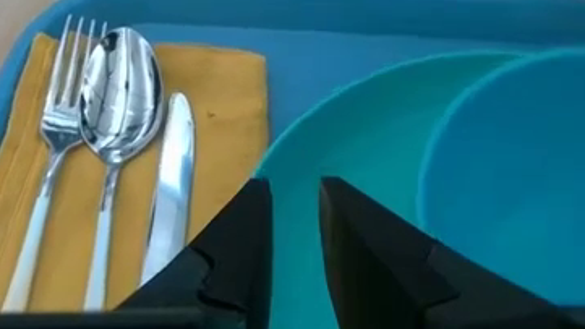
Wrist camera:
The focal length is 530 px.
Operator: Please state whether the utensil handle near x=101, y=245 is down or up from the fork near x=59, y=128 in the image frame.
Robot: down
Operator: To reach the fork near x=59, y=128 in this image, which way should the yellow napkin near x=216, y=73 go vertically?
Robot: down
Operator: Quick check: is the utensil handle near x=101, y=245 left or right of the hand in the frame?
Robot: left
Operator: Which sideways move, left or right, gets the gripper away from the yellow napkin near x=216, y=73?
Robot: right
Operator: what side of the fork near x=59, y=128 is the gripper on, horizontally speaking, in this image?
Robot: right
